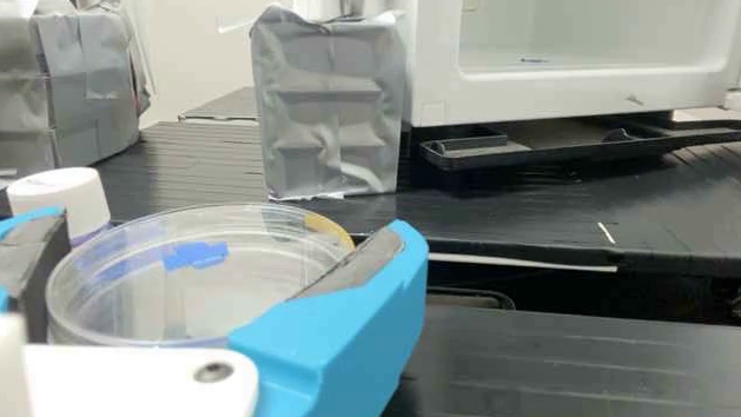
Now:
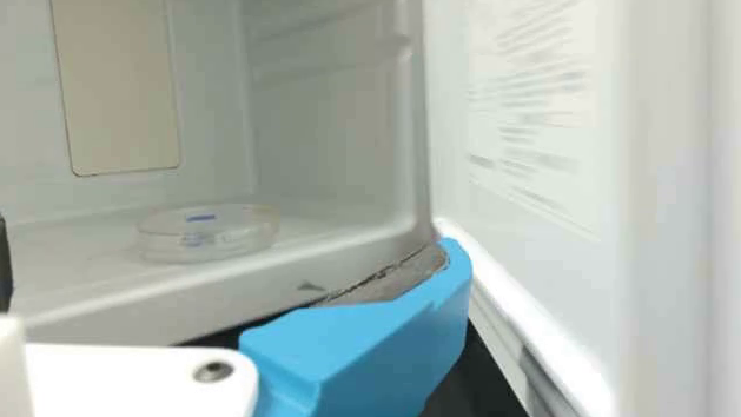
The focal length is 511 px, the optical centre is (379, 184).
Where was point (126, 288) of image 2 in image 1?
[518, 71]
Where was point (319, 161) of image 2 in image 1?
[617, 9]
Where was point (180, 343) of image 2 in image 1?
[545, 118]
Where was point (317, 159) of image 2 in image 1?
[614, 7]
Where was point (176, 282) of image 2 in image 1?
[551, 73]
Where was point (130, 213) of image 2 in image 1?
hidden
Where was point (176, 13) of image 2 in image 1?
out of view
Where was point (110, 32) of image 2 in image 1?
out of view
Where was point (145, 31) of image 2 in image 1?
out of view
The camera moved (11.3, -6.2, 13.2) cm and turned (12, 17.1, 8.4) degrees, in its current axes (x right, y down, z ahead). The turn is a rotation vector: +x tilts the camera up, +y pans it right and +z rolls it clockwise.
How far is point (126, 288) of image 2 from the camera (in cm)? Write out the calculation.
Same point in image 1: (518, 71)
Lens distortion: small
Without the rotation = (518, 71) rotated by (-12, -17.1, -8.4) degrees = (352, 175)
Parallax in x = 352 − 126 = 226 px
Pixels from centre = 352 − 379 = -27 px
Depth = (focal length × move right − pixels from centre × move ahead) ÷ parallax = (511 × 11.3 − (-27) × 13.2) ÷ 226 = (5774.3 − (-356.4)) ÷ 226 = 6130.7 ÷ 226 = 27.1 cm
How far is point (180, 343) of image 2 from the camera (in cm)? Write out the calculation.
Same point in image 1: (545, 118)
Lens distortion: small
Without the rotation = (545, 118) rotated by (-12, -17.1, -8.4) degrees = (383, 215)
Parallax in x = 383 − 180 = 203 px
Pixels from centre = 383 − 379 = 4 px
Depth = (focal length × move right − pixels from centre × move ahead) ÷ parallax = (511 × 11.3 − 4 × 13.2) ÷ 203 = (5774.3 − 52.8) ÷ 203 = 5721.5 ÷ 203 = 28.2 cm
